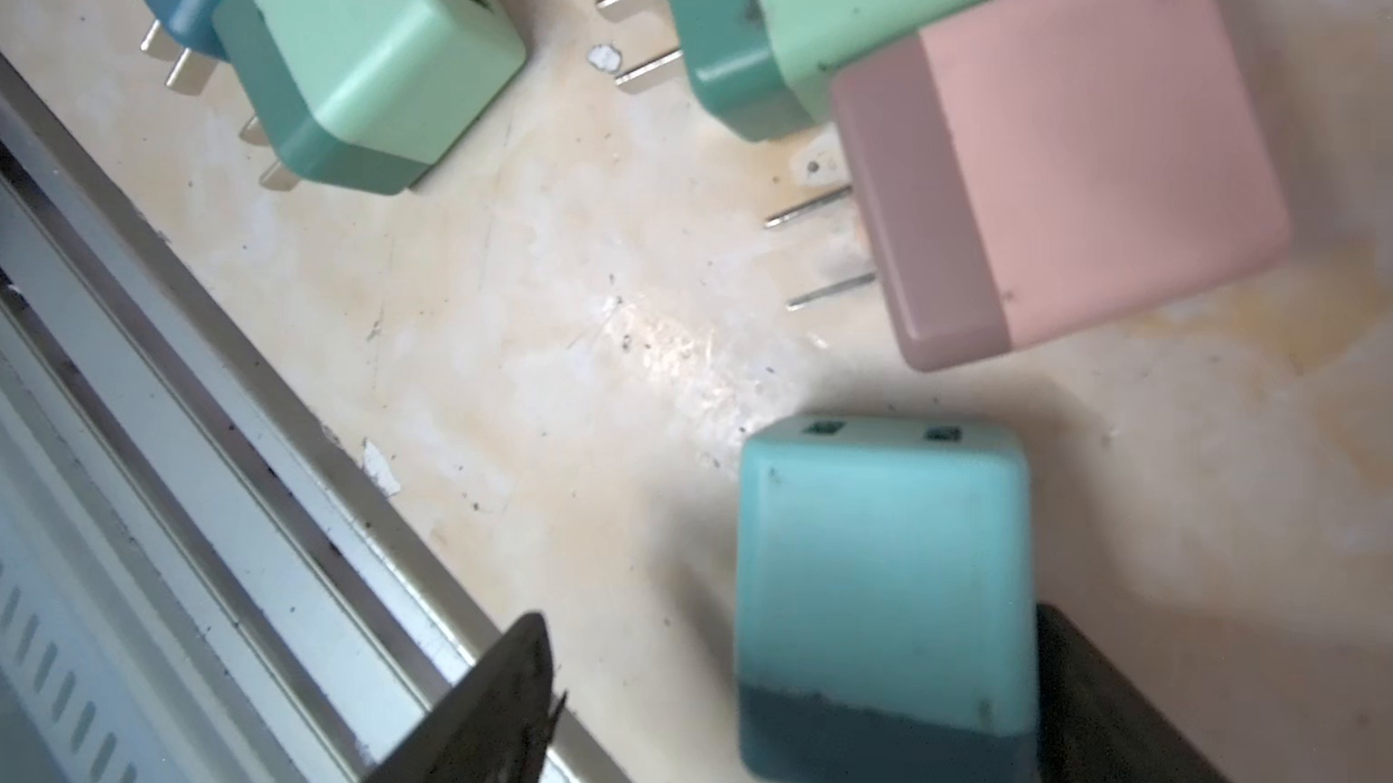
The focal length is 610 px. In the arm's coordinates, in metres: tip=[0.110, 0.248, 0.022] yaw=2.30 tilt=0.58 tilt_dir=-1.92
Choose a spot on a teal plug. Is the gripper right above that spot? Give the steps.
Teal plug: pixel (887, 581)
Where the gripper would land: (778, 655)
Gap right in the picture: about 0.018 m
Gap up in the picture: about 0.016 m
Picture right, in the arm's axes = (cos(yaw), sin(yaw)) = (cos(2.30), sin(2.30)) = (-0.666, 0.746)
Picture up, in the arm's axes = (-sin(yaw), cos(yaw)) = (-0.746, -0.666)
Move = gap right * picture right + gap up * picture up = 0.018 * (-0.666, 0.746) + 0.016 * (-0.746, -0.666) = (-0.024, 0.003) m
Target = tip + move = (0.110, 0.248) + (-0.024, 0.003) = (0.086, 0.251) m
Distance to move = sqrt((-0.024)^2 + 0.003^2) = 0.024 m
Lined up (within 0.02 m)? 0.024 >= 0.02, so no
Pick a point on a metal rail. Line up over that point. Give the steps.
Metal rail: pixel (182, 378)
Where the gripper would land: (778, 655)
Gap right in the picture: about -0.175 m
Gap up in the picture: about 0.035 m
Picture right, in the arm's axes = (cos(yaw), sin(yaw)) = (cos(2.30), sin(2.30)) = (-0.666, 0.746)
Picture up, in the arm's axes = (-sin(yaw), cos(yaw)) = (-0.746, -0.666)
Move = gap right * picture right + gap up * picture up = -0.175 * (-0.666, 0.746) + 0.035 * (-0.746, -0.666) = (0.090, -0.154) m
Target = tip + move = (0.110, 0.248) + (0.090, -0.154) = (0.200, 0.094) m
Distance to move = sqrt(0.090^2 + (-0.154)^2) = 0.178 m
Lined up already (within 0.02 m)? 0.178 >= 0.02, so no
